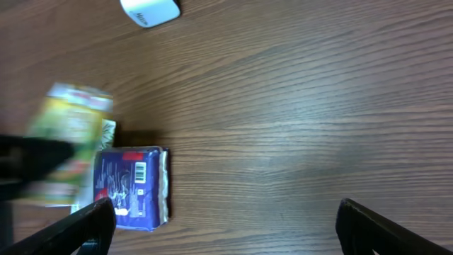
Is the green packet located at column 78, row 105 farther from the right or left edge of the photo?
right
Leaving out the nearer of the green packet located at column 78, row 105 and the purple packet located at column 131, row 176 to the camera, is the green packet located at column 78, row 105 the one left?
no
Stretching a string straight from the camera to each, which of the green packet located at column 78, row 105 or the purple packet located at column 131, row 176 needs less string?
the green packet
